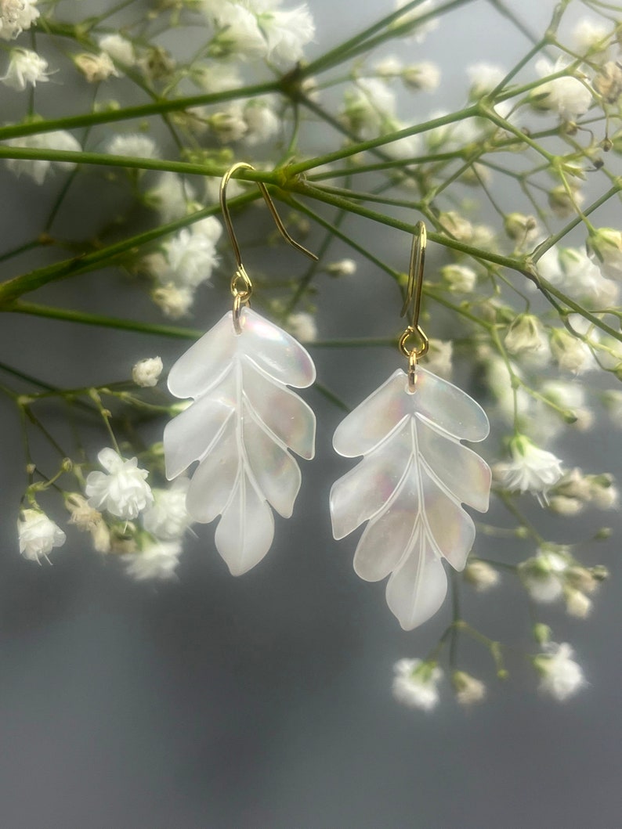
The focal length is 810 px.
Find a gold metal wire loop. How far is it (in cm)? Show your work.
Pixel: (241, 275)
Edges: (240, 333), (251, 166)
Size in the image = √((251 - 240)² + (333 - 166)²) = 167 px
Actual size ≈ 1.9 cm
Distance = focal length · actual size / size in the image = 810 · 1.9 / 167 = 9.2 cm
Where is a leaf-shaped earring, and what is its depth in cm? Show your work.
Pixel: (243, 418)
Edges: (236, 574), (250, 166)
Size in the image = √((250 - 236)² + (574 - 166)²) = 408 px
Actual size ≈ 4.7 cm
Distance = focal length · actual size / size in the image = 810 · 4.7 / 408 = 9.3 cm
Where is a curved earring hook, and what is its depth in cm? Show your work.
Pixel: (414, 304)
Edges: (411, 392), (420, 221)
Size in the image = √((420 - 411)² + (392 - 221)²) = 171 px
Actual size ≈ 2.0 cm
Distance = focal length · actual size / size in the image = 810 · 2.0 / 171 = 9.5 cm
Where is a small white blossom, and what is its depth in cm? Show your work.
Pixel: (193, 254)
Edges: (174, 283), (214, 217)
Size in the image = √((214 - 174)² + (283 - 217)²) = 77 px
Actual size ≈ 1.0 cm
Distance = focal length · actual size / size in the image = 810 · 1.0 / 77 = 10.5 cm
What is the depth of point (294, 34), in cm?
9.9
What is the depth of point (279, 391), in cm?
9.2
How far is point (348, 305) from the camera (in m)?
0.129
